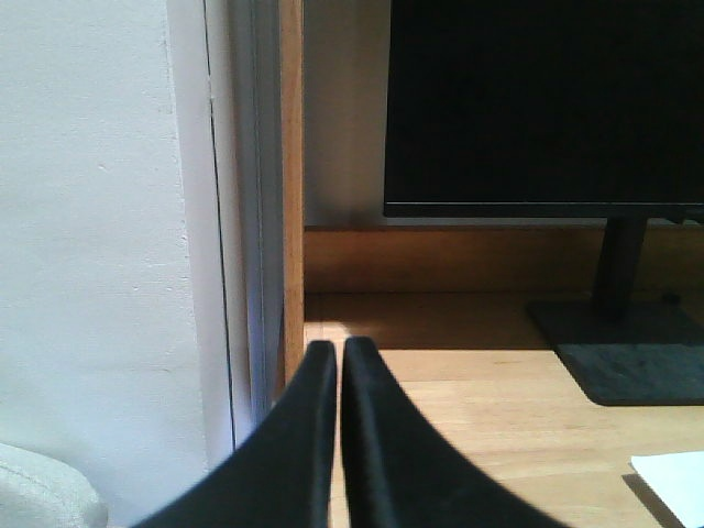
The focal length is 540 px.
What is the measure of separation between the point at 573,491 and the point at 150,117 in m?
0.375

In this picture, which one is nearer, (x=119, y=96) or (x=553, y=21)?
(x=119, y=96)

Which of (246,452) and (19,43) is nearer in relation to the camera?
(246,452)

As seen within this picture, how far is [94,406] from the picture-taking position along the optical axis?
41.8cm

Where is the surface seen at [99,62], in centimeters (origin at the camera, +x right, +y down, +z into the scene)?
(-14.5, -10.9, 32.9)

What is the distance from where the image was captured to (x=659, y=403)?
1.472 feet

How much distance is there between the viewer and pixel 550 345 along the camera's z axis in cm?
52.4

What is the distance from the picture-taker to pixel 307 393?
0.090 metres

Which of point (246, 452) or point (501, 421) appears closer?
point (246, 452)

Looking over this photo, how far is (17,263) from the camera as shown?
0.374 meters

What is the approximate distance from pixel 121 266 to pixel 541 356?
377 millimetres

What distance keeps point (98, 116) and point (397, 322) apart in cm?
35.3

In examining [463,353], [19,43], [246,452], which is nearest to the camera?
[246,452]

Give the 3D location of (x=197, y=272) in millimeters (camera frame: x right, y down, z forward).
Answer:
(-106, 24, 402)

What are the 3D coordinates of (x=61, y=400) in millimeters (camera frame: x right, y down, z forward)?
(-213, 123, 415)

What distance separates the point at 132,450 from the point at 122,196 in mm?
212

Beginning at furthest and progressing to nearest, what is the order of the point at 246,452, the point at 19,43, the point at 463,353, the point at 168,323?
the point at 463,353
the point at 168,323
the point at 19,43
the point at 246,452

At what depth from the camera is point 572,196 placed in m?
0.472

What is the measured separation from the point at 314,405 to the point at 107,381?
0.376 meters

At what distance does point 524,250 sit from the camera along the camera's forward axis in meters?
0.635

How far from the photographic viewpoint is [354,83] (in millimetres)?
596

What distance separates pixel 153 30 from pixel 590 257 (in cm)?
53.5

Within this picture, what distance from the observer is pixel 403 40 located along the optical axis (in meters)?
0.430
